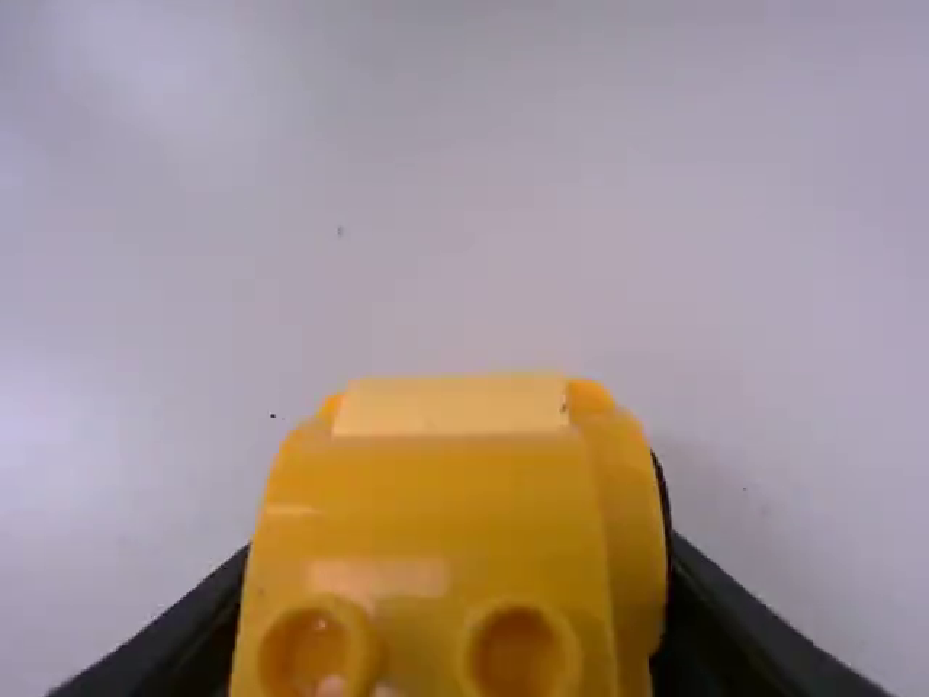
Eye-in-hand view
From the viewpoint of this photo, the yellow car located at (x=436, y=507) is 0.06m away.
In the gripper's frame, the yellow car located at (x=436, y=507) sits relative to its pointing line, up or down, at 0.03m up.
